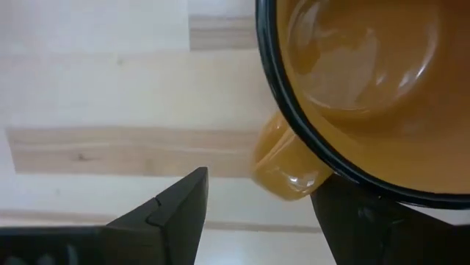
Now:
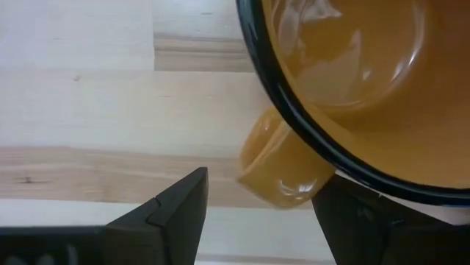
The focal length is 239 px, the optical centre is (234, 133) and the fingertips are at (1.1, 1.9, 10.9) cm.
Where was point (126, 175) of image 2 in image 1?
[166, 151]
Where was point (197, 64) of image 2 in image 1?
[229, 42]
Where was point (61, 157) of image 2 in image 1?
[108, 135]
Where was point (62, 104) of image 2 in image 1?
[108, 86]
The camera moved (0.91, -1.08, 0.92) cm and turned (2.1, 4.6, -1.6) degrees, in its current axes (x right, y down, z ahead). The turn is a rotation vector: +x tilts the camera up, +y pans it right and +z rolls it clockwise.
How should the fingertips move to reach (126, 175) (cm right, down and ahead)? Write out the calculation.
Match in image 1: (166, 151)
Lens distortion: small
Without the rotation = (166, 151) rotated by (-2.1, -4.6, 1.6) degrees = (144, 158)
Shift in x = 144 − 126 = 18 px
Pixels from centre = 144 − 234 = -90 px
Depth = (focal length × move right − pixels from centre × move ahead) / shift = (239 × 0.91 − (-90) × 0.92) / 18 = (217.49 − (-82.8)) / 18 = 300.29 / 18 = 16.7 cm
Right of the camera = (x − centre x) × depth / focal length = (126 − 234) × 16.7 / 239 = -7.5 cm
Down from the camera = (y − centre y) × depth / focal length = (175 − 133) × 16.7 / 239 = 2.9 cm
From the fingertips = (right, down, depth) − fingertips = (-7.5, 2.9, 16.7) − (1.1, 1.9, 10.9) = (-8.6, 1.0, 5.8) cm
Between the fingers? no
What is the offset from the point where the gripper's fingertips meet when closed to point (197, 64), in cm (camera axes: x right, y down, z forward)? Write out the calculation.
Match in image 1: (229, 42)
Lens distortion: small, but the point shifts too little to triangulate reliably
Depth by eye ≈ 14.6 cm
Right of the camera = (x − centre x) × depth / focal length = (197 − 234) × 14.6 / 239 = -2.3 cm
Down from the camera = (y − centre y) × depth / focal length = (64 − 133) × 14.6 / 239 = -4.2 cm
From the fingertips = (right, down, depth) − fingertips = (-2.3, -4.2, 14.6) − (1.1, 1.9, 10.9) = (-3.4, -6.1, 3.7) cm
Between the fingers? no
